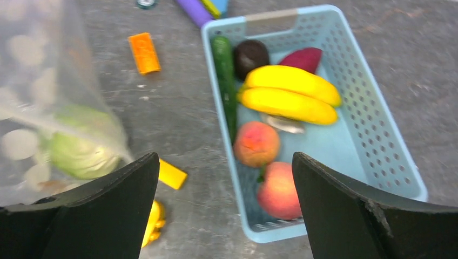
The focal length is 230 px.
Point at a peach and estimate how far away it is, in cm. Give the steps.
Position in the image: (256, 145)
Endpoints: (249, 166), (264, 124)
Size in the image = √((264 - 249)² + (166 - 124)²) = 45 px
Physical size ≈ 5.9 cm
Depth = focal length · physical size / size in the image = 230 · 5.9 / 45 = 30.2 cm
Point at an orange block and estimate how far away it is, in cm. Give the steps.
Position in the image: (140, 41)
Endpoints: (138, 34), (150, 71)
Size in the image = √((150 - 138)² + (71 - 34)²) = 39 px
Physical size ≈ 6.5 cm
Depth = focal length · physical size / size in the image = 230 · 6.5 / 39 = 38.3 cm
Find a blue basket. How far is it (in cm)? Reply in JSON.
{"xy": [358, 145], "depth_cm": 34.9}
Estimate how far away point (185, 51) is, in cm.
41.7
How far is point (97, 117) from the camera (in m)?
0.290
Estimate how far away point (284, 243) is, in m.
0.311
